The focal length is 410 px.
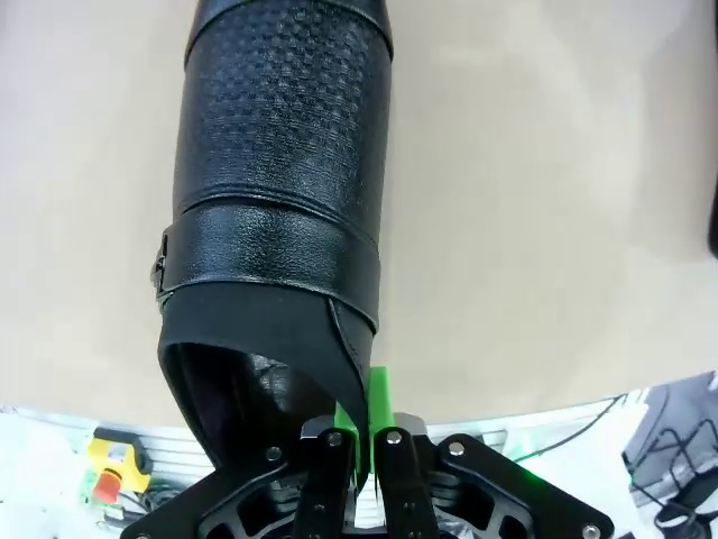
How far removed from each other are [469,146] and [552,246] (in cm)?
7.7

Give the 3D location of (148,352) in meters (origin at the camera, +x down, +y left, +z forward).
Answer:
(0.048, 0.139, 0.243)

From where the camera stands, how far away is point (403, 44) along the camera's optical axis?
0.16 meters

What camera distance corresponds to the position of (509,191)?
0.645 ft

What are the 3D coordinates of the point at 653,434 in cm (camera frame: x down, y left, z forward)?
(90.2, -172.2, 182.1)

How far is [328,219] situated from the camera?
108mm

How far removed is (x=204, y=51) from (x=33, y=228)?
17.9cm

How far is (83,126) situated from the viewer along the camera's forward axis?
0.17 meters

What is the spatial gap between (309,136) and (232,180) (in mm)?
24

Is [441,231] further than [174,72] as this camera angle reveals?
Yes

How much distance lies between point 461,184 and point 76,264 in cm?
22.7

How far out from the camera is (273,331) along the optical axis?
0.323ft

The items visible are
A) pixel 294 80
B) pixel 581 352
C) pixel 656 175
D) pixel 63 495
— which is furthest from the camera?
pixel 63 495

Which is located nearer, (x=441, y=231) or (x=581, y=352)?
(x=441, y=231)

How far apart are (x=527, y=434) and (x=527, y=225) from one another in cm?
41.1

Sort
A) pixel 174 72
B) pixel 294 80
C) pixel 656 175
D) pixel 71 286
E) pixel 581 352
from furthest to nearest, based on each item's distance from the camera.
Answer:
pixel 581 352, pixel 71 286, pixel 656 175, pixel 174 72, pixel 294 80

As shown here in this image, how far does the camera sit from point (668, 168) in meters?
0.19

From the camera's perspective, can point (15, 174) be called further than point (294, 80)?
Yes

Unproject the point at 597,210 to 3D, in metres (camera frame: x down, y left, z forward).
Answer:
(-0.039, -0.135, 0.202)

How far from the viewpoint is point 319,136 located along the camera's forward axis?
4.24 inches

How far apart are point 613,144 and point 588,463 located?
1.450 ft

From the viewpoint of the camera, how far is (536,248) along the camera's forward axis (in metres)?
0.21

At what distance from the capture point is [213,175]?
105 mm
